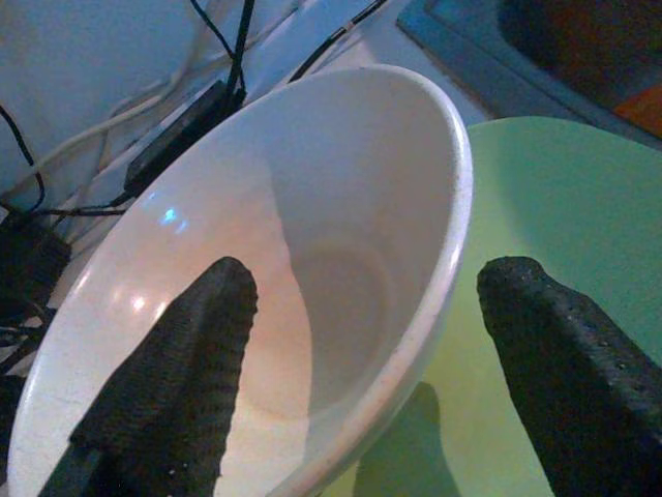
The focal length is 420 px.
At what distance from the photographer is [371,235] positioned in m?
0.16

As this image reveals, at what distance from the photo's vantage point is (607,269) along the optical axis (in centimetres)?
12.3

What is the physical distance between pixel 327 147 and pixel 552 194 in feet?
0.28

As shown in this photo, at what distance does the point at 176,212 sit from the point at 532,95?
17.5cm

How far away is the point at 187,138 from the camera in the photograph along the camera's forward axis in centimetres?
37.9

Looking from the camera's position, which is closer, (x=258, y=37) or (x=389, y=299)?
(x=389, y=299)

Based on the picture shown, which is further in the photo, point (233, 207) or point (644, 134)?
point (233, 207)

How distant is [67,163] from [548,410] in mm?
486

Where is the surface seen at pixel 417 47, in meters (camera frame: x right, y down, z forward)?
(0.058, -0.140, 0.282)

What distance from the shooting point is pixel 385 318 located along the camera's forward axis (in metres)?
0.14

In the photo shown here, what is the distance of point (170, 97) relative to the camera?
0.40 meters

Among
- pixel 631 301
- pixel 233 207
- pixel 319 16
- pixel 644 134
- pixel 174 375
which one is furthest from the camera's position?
pixel 319 16

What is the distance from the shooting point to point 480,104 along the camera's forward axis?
21.3 cm

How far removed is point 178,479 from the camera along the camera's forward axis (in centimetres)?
6.5

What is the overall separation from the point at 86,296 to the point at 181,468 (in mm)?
140

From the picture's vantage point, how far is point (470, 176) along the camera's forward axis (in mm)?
95

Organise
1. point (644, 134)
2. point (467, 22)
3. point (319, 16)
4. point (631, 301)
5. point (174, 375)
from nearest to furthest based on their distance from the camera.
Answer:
point (174, 375), point (631, 301), point (644, 134), point (467, 22), point (319, 16)

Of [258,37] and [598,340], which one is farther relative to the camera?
[258,37]

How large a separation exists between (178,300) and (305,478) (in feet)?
0.13

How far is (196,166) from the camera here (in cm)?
19.1

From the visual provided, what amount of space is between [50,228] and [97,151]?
0.323 feet

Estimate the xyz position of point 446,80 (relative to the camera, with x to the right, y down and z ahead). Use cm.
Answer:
(6.7, -10.1, 24.3)

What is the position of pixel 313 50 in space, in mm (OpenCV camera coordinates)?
(-16, -184, 376)
